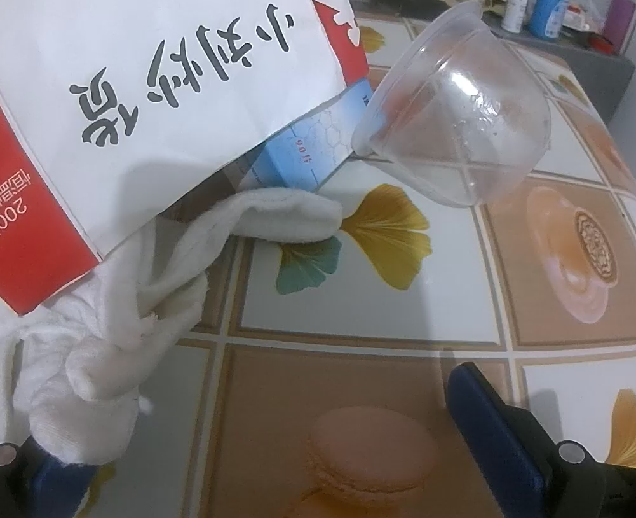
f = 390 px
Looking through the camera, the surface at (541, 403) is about 11.6 centimetres away.
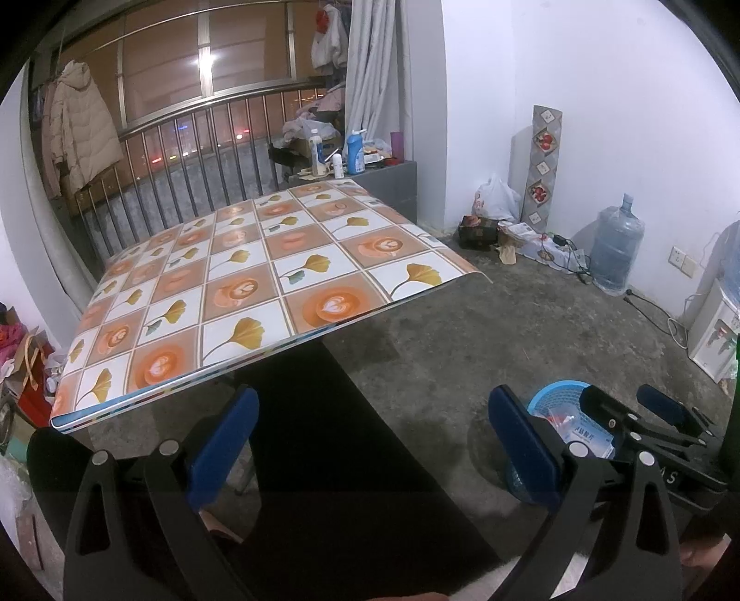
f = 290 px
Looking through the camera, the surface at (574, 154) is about 97.5 centimetres away.
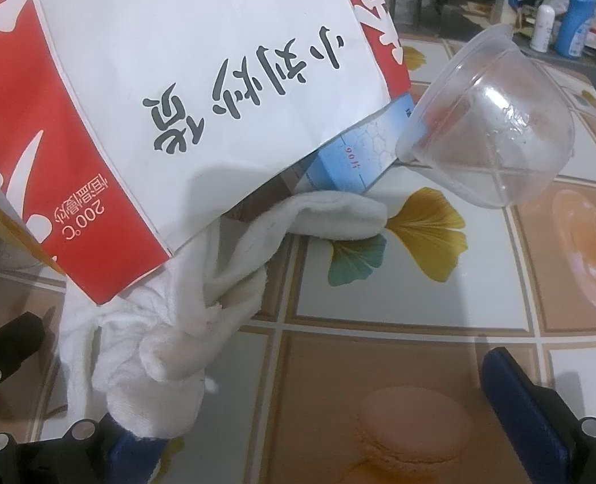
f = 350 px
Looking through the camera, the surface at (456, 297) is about 12.8 centimetres away.
